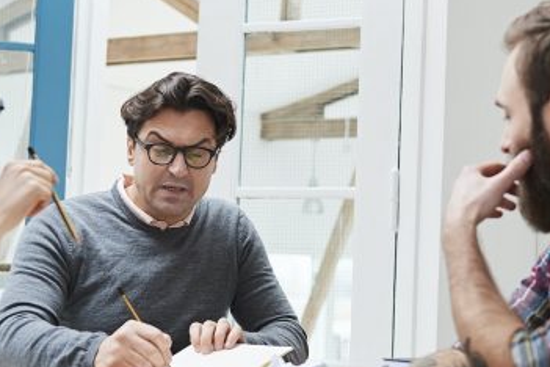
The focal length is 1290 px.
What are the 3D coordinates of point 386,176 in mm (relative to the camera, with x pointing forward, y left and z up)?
(3916, -338, 21)

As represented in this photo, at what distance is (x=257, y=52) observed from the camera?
13.9ft

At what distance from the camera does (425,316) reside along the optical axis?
3.84 meters

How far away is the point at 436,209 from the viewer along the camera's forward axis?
12.5 ft

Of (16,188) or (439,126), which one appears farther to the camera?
(439,126)

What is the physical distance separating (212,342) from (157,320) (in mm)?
340

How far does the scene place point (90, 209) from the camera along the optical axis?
2779 mm

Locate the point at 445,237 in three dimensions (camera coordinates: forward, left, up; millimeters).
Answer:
(1877, -248, -79)

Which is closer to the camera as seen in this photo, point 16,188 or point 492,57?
point 16,188

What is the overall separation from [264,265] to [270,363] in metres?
0.71

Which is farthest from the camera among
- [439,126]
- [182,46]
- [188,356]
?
[182,46]

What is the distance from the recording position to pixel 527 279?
2.02m

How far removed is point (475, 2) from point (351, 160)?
617 millimetres

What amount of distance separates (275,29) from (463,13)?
640 mm

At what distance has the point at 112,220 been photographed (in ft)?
9.05

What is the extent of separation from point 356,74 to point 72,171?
1.36 m

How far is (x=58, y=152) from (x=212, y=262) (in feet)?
6.45

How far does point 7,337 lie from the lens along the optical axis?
2403 mm

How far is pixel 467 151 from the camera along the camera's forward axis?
3.92 m

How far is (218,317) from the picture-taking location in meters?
2.75

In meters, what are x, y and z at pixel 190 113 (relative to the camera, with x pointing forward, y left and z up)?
(2.76, 0.18, 0.15)

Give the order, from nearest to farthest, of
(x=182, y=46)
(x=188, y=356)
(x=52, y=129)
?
(x=188, y=356) → (x=52, y=129) → (x=182, y=46)
